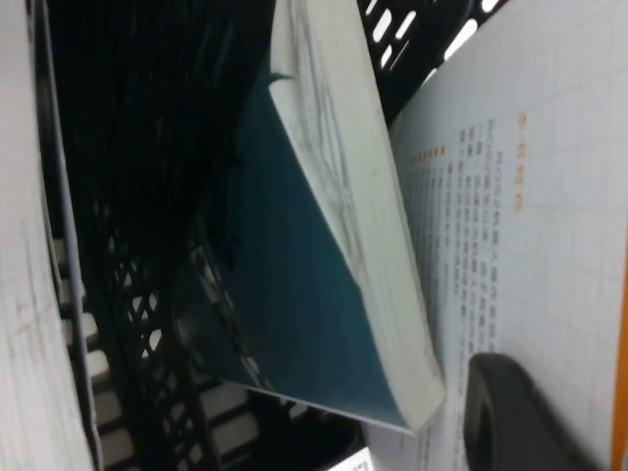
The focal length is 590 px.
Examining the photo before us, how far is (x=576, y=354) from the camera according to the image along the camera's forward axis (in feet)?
0.304

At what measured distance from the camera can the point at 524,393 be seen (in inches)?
3.62

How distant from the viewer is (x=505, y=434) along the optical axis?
82mm

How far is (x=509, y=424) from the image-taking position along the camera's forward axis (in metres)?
0.084

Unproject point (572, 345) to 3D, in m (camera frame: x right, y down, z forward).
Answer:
(0.041, 0.016, 0.094)

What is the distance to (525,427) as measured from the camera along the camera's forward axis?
8.3 cm

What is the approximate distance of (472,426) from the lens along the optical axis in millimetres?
107

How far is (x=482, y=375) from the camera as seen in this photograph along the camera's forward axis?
0.332 feet

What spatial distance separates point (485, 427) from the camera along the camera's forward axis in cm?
9.8

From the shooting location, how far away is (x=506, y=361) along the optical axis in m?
0.105
